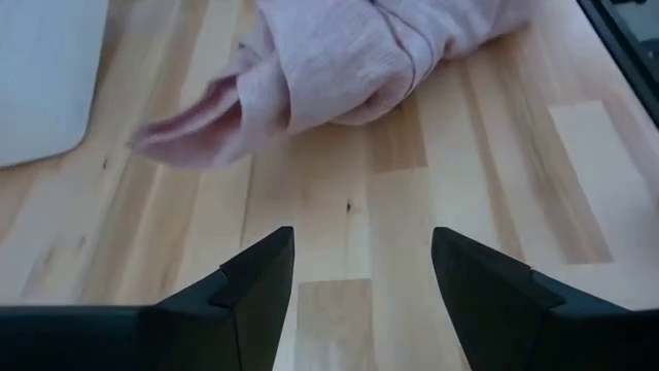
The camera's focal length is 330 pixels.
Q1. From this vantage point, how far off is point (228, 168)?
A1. 10.7 inches from the camera.

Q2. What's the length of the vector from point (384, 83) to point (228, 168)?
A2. About 5.8 inches apart.

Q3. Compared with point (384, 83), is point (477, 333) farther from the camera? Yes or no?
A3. no

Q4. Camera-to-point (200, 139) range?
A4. That's 7.6 inches.

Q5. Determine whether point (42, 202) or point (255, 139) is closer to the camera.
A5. Should be point (255, 139).

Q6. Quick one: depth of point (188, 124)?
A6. Somewhere near 7.4 inches.

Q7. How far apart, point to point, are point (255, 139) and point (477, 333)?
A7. Somewhere around 5.9 inches.

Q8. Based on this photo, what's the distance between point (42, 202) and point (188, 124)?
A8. roughly 8.4 inches

